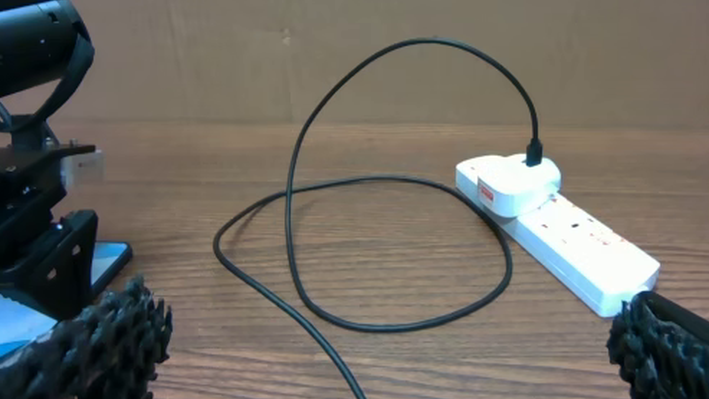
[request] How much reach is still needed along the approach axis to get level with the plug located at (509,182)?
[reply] ~27.4 centimeters
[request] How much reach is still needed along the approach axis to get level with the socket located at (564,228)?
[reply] ~24.5 centimeters
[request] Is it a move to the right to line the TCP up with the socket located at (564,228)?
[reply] yes
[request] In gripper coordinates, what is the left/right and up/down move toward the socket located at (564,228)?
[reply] 13.1 centimeters right, 15.0 centimeters down
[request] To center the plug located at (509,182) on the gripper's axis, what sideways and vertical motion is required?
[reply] 8.9 centimeters right, 12.3 centimeters down
